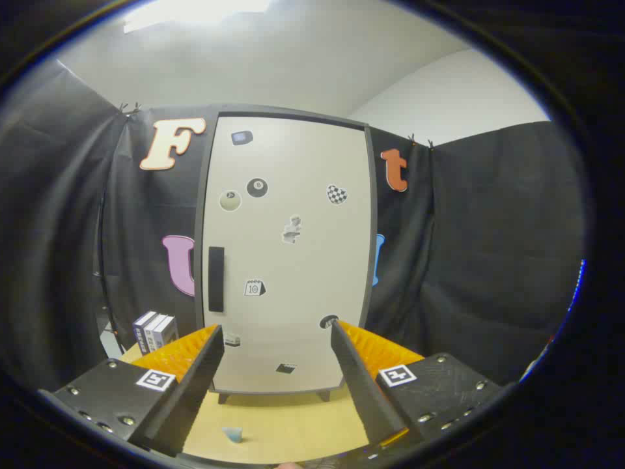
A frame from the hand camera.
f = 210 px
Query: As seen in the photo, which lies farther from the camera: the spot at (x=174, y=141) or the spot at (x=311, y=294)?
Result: The spot at (x=174, y=141)
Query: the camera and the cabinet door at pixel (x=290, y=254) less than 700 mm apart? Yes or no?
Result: Yes
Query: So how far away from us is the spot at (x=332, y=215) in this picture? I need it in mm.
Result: 418 mm
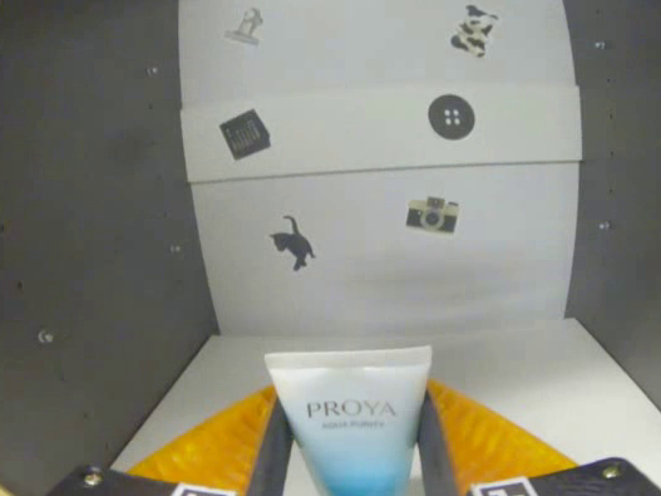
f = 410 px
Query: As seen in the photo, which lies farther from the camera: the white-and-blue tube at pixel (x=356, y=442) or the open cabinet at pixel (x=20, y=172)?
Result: The open cabinet
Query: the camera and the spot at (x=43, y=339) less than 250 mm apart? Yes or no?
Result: Yes
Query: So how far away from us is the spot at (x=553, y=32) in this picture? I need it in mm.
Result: 267 mm
